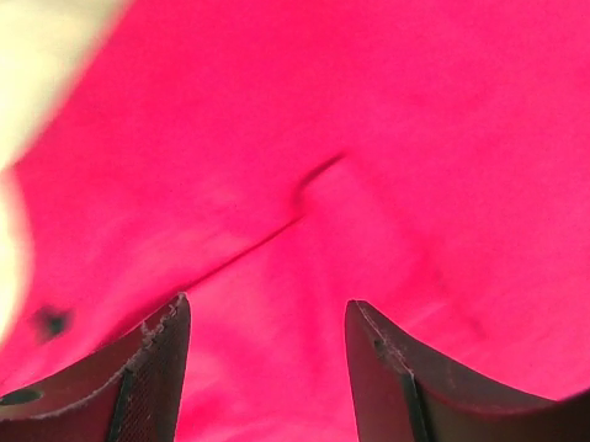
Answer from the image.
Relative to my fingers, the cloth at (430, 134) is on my right.
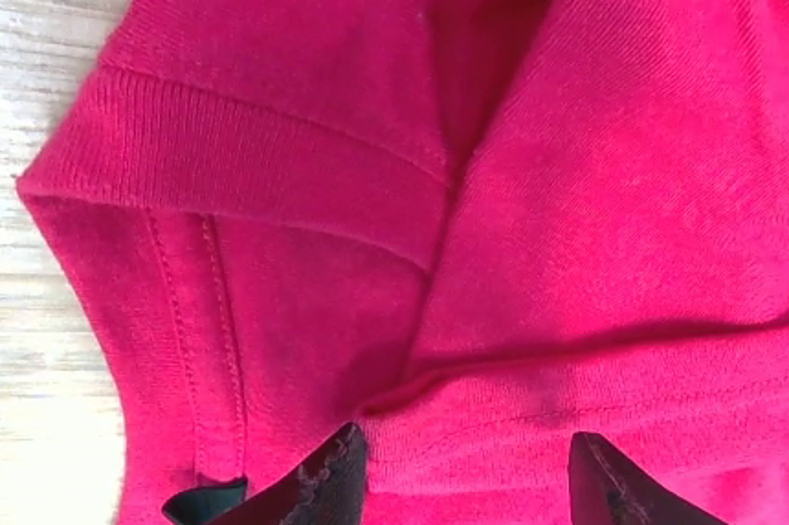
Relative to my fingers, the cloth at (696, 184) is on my right.
